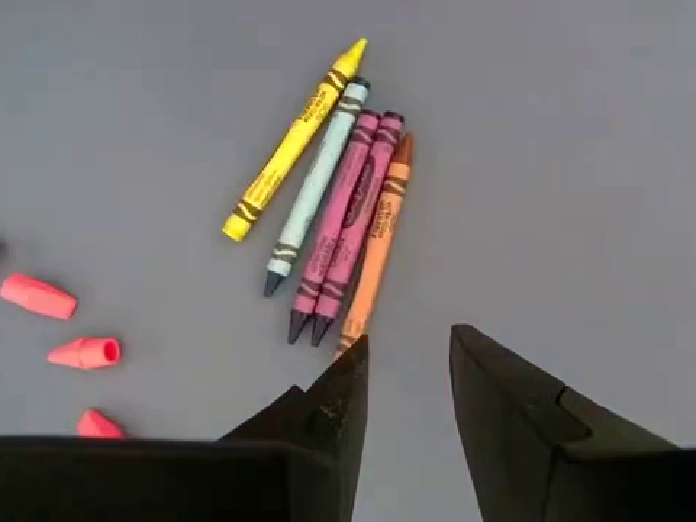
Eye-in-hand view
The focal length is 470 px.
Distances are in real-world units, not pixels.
A straight line from the spot at 450,276 to the spot at 205,232 would be 96 mm long.
The camera sees the spot at 524,266 at a depth of 173 mm.
In the real scene, the spot at 422,422 and the spot at 672,177 are separated by 129 mm, point to point.
The distance from the camera to the spot at 450,276 is 175 mm.
Measured point to point, the spot at 670,277 and the spot at 551,22 are 106 mm apart.
